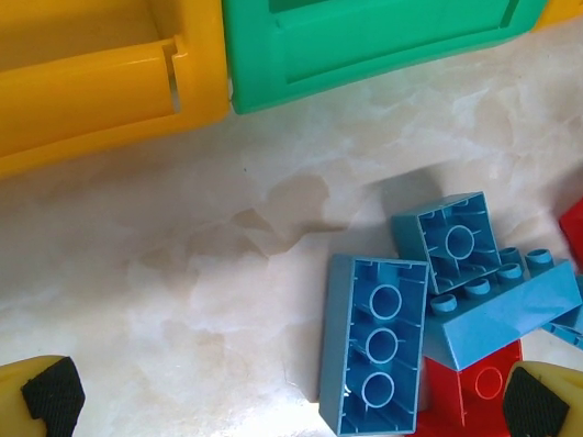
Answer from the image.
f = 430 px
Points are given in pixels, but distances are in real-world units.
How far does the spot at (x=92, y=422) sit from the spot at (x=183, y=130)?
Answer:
Around 4.2 inches
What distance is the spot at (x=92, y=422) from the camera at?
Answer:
Around 5.8 inches
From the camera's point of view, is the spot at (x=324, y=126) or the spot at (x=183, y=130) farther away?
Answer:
The spot at (x=324, y=126)
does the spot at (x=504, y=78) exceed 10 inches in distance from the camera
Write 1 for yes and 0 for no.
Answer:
0
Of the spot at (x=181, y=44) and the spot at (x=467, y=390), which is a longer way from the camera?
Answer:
The spot at (x=467, y=390)
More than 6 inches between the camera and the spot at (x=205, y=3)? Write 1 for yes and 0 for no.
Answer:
0
